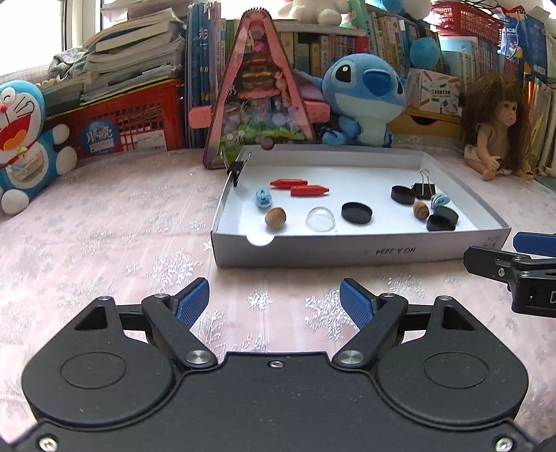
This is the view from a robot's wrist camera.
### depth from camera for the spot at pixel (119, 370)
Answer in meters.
Approximately 0.047 meters

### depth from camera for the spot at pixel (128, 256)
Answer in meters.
Approximately 0.217 meters

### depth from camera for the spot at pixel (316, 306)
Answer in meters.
Approximately 0.176 meters

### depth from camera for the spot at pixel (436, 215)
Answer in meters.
Approximately 0.255 meters

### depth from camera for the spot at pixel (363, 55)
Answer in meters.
Approximately 0.348 meters

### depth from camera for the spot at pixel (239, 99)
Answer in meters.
Approximately 0.363 meters

